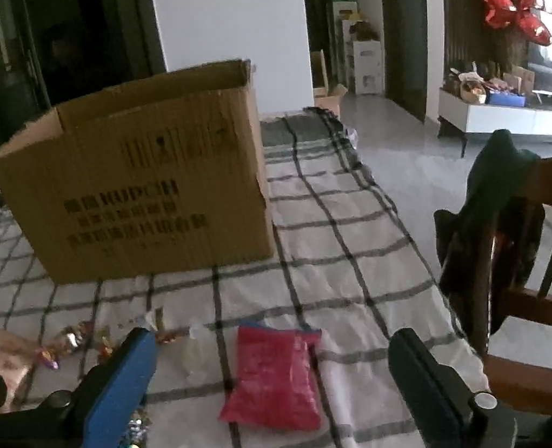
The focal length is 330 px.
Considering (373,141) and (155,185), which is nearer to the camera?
(155,185)

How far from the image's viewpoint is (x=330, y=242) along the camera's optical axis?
0.996 feet

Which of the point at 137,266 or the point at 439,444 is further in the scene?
the point at 137,266

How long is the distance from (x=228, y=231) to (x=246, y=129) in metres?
0.087

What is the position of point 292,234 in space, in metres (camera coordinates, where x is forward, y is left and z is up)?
(0.320, -0.016, -0.010)

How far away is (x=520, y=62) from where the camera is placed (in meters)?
1.780

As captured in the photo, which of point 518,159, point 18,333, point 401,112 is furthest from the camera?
point 401,112

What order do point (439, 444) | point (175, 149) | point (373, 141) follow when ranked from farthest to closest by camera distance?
point (373, 141)
point (175, 149)
point (439, 444)

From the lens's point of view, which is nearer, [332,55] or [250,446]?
[250,446]

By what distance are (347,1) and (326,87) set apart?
8.332 feet

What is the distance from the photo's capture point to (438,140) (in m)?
2.237

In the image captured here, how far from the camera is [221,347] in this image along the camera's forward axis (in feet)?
0.736

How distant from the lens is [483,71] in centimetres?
187.7

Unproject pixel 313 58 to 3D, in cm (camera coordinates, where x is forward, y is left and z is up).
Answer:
(173.5, -21.7, 94.9)

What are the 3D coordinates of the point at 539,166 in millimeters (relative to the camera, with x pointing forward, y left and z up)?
(284, -296, 68)

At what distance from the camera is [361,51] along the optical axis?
9.985ft

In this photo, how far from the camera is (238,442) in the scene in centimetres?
16.5

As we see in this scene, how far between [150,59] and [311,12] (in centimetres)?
314.3

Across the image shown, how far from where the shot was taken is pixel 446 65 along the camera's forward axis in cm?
199.3

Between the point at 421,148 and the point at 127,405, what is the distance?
94.12 inches

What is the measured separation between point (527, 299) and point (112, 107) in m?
0.552

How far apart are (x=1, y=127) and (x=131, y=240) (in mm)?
1906

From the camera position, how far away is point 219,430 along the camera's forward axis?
0.172m
